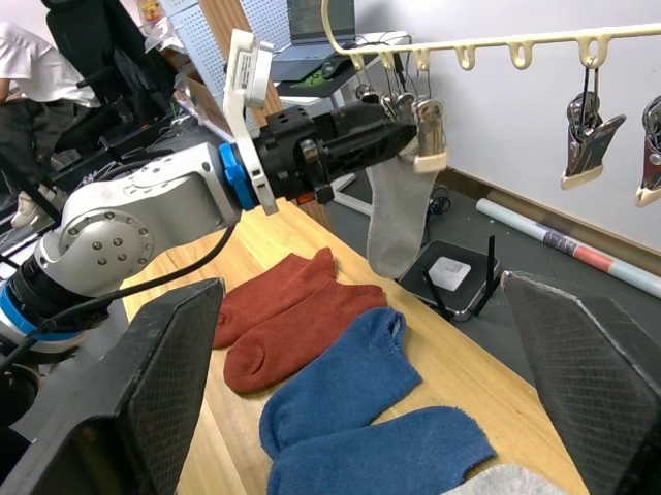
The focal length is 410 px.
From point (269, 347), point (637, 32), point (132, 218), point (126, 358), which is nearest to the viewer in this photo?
point (126, 358)

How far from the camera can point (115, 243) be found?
260 millimetres

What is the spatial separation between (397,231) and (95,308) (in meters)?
0.255

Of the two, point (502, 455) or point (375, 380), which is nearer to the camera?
point (502, 455)

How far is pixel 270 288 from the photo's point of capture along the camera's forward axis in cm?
51.1

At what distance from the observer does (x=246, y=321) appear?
0.477 metres

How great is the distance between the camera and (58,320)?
270 millimetres

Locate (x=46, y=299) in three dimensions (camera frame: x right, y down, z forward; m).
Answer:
(-0.190, 0.035, 0.268)

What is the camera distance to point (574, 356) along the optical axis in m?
0.075

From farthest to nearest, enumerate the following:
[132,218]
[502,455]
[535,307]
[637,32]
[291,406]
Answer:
1. [291,406]
2. [502,455]
3. [132,218]
4. [637,32]
5. [535,307]

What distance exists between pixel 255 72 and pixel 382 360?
269 millimetres

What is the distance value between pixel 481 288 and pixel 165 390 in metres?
1.134

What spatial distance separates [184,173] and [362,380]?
0.784 feet

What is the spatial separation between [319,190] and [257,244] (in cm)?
33.9

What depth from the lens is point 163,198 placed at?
0.257m

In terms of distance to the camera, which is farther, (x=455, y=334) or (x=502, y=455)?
(x=455, y=334)

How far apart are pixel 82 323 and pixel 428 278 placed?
991 mm

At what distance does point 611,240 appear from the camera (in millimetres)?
1067

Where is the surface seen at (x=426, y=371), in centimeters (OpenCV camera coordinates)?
(8.7, 11.4, 36.8)

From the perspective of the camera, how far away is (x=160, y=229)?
0.271 m

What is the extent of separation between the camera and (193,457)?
14.77 inches

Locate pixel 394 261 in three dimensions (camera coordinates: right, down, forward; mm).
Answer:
(63, 15, 407)

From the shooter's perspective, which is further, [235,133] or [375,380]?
[375,380]
